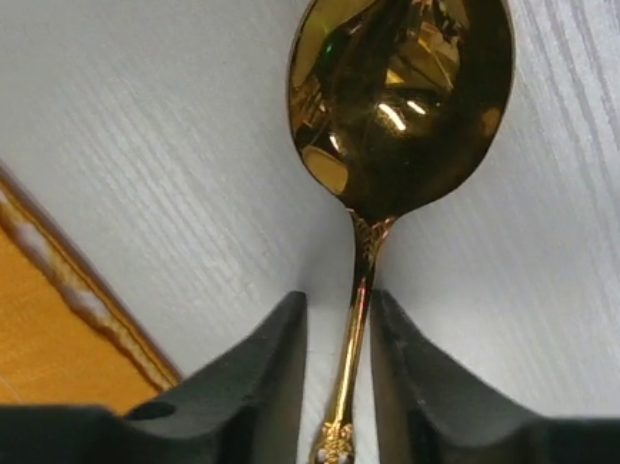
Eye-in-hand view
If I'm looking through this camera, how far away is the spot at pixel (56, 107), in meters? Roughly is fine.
Roughly 0.13 meters.
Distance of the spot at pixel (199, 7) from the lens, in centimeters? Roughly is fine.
Roughly 11 centimeters.
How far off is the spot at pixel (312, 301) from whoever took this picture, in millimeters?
Roughly 151 millimeters.
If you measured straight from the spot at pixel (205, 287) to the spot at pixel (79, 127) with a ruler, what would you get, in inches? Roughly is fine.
Roughly 2 inches.
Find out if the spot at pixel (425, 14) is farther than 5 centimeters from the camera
Yes.
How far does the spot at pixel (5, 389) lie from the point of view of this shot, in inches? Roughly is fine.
Roughly 7 inches.
